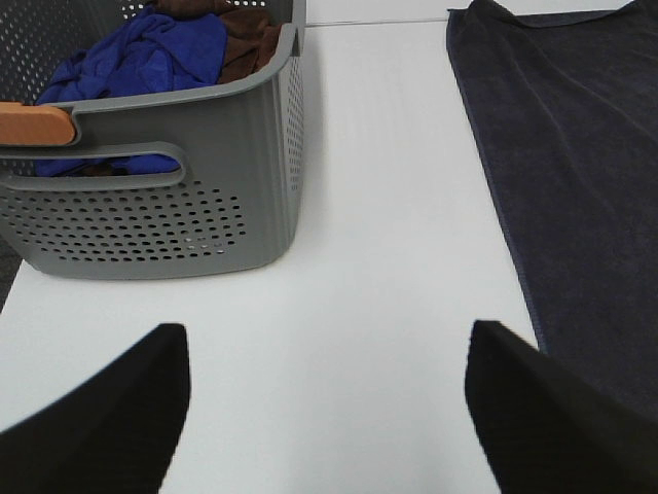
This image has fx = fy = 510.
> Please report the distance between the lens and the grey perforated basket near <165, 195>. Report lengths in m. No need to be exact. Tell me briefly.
That's 0.34 meters.
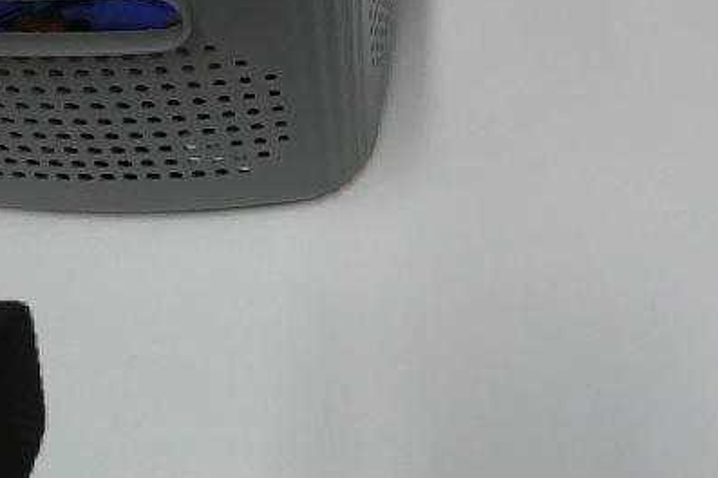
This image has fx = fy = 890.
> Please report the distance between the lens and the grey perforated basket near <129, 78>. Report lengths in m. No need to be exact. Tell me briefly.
That's 0.35 meters.
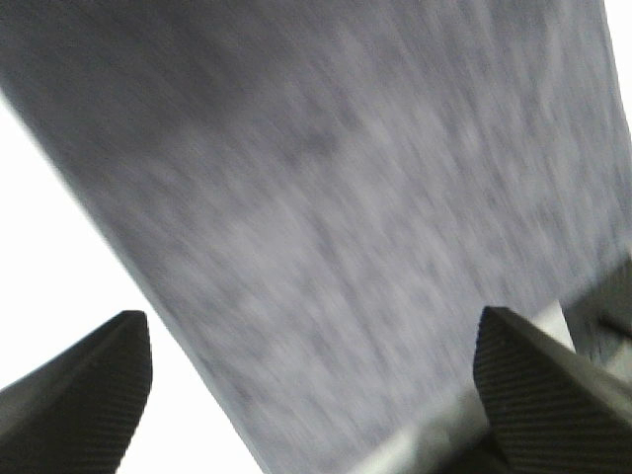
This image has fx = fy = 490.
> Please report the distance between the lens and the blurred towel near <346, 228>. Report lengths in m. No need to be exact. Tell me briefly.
That's 0.28 meters.
